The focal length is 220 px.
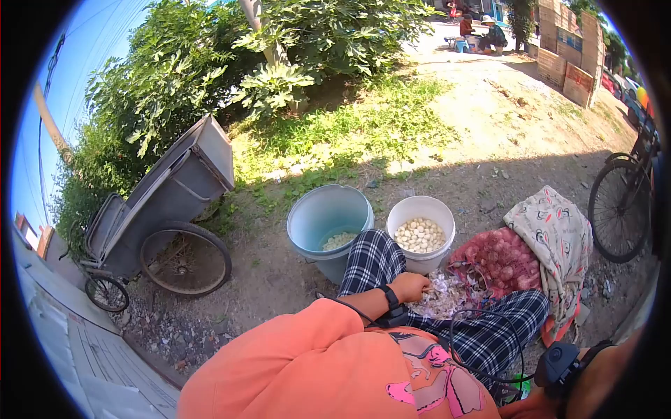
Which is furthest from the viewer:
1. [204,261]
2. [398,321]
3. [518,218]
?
[204,261]

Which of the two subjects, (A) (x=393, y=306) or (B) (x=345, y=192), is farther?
(B) (x=345, y=192)

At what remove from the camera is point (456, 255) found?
2.665 feet

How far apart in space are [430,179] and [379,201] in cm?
34.0

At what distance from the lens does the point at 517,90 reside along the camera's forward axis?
1.50 meters

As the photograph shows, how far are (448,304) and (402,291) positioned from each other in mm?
411

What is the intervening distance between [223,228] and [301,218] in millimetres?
888

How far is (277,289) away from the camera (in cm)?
99.2

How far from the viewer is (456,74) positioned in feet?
6.27

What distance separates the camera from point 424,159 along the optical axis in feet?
4.23

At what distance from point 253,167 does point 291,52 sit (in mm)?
1657

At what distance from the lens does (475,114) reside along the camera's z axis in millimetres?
1462

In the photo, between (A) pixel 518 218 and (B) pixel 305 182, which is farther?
(B) pixel 305 182

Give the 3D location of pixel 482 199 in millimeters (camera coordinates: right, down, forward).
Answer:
(768, -41, 980)

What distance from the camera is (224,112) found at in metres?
2.75

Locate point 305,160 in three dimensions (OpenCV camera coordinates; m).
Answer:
(-0.261, -0.356, 1.622)

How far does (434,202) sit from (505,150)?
1.01 m

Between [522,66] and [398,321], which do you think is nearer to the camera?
[398,321]

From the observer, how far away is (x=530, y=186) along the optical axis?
894 millimetres

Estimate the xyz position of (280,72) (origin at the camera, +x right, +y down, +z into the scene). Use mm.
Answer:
(-444, -1007, 1338)

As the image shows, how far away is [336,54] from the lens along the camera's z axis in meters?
1.58

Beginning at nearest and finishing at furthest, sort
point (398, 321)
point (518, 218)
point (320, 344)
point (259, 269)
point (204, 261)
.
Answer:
1. point (320, 344)
2. point (398, 321)
3. point (518, 218)
4. point (259, 269)
5. point (204, 261)

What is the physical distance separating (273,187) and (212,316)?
970mm
